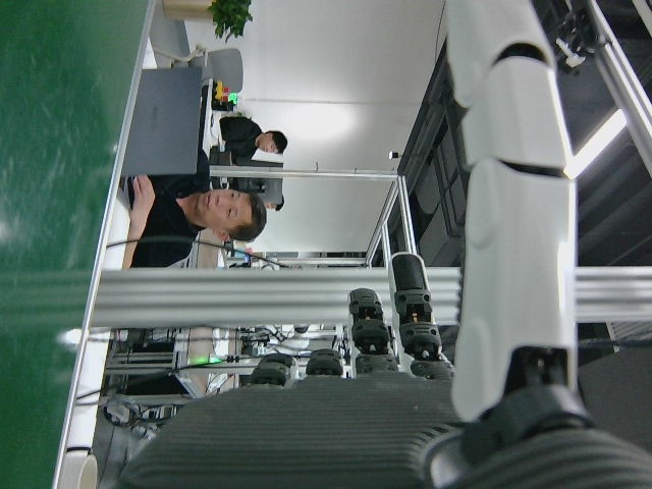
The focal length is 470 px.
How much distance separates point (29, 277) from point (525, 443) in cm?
29.1

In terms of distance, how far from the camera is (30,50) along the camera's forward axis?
0.272 m

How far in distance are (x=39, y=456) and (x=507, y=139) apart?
0.325 m

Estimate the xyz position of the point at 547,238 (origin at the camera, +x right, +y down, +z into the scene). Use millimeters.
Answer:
(43, -2, 93)

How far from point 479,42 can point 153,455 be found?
117 mm

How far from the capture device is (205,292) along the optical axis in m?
0.597

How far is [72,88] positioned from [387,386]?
1.091 ft

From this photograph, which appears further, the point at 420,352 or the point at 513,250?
the point at 420,352

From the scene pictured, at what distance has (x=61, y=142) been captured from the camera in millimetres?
319

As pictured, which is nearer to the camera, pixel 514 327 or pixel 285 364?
pixel 514 327

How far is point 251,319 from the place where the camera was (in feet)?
2.012

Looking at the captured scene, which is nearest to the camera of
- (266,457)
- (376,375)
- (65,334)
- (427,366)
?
(266,457)

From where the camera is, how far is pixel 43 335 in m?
0.296

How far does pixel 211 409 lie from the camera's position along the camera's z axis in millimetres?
98

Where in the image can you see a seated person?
(195, 218)

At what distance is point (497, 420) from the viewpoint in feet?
0.278

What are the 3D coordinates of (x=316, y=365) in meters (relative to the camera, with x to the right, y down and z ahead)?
(-0.004, 0.045, 0.182)

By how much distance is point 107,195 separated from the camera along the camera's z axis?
1.330 ft
